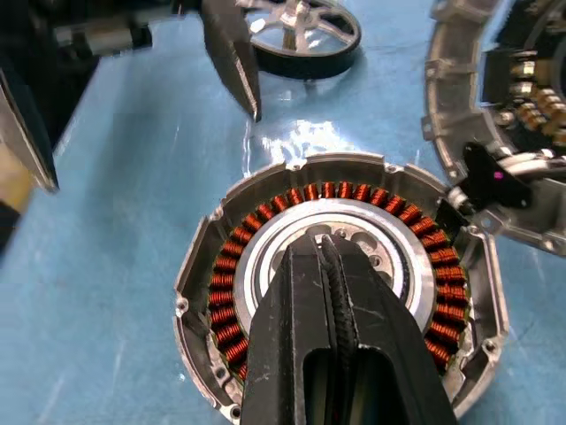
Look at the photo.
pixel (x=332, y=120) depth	0.188 metres
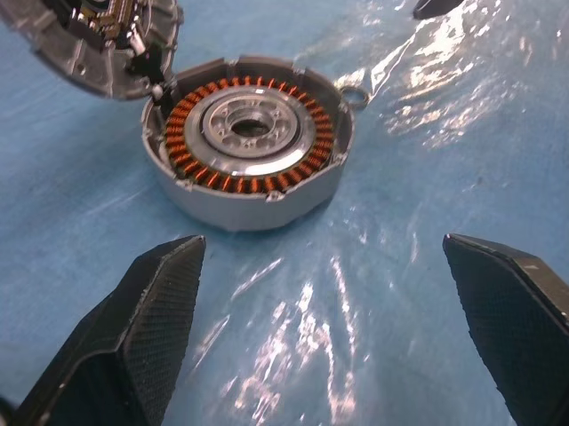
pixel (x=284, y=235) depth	0.157 metres
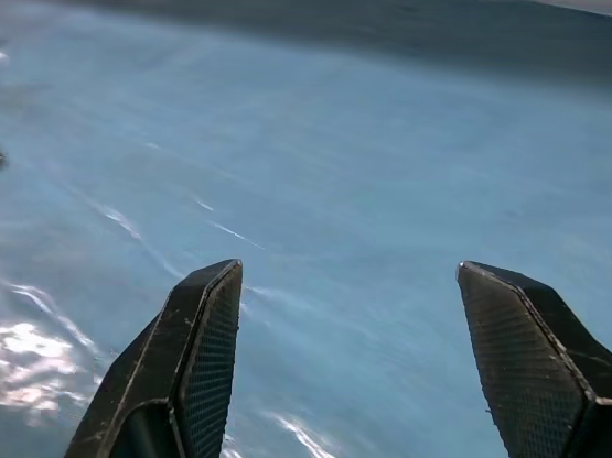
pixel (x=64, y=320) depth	0.225 metres
